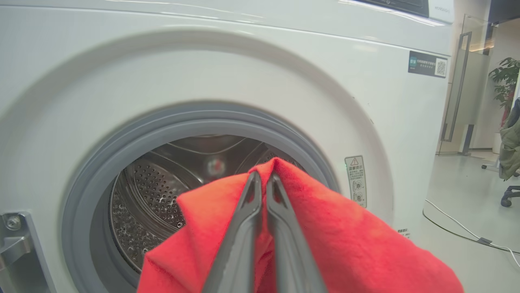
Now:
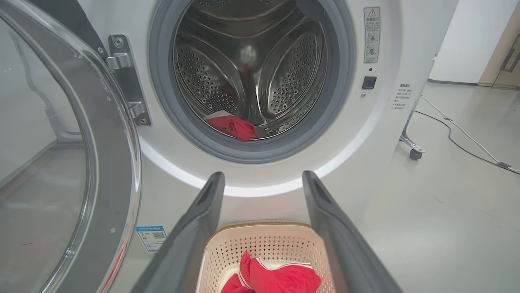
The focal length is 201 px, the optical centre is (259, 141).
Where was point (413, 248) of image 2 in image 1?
out of view
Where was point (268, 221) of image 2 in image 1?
out of view
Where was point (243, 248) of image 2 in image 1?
out of view
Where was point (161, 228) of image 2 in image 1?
out of view
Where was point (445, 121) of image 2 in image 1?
hidden
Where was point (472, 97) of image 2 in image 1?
hidden
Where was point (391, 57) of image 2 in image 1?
[382, 204]
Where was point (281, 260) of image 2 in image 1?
out of view
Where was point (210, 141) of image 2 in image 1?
out of view
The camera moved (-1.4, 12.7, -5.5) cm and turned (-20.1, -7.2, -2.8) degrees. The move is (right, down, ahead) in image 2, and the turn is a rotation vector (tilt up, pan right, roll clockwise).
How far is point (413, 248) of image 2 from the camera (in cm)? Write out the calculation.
Same point in image 1: out of view, so can't triangulate
Estimated depth: about 53.5 cm
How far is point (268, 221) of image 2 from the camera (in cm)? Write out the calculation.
Same point in image 1: out of view, so can't triangulate
Estimated depth: about 43.8 cm
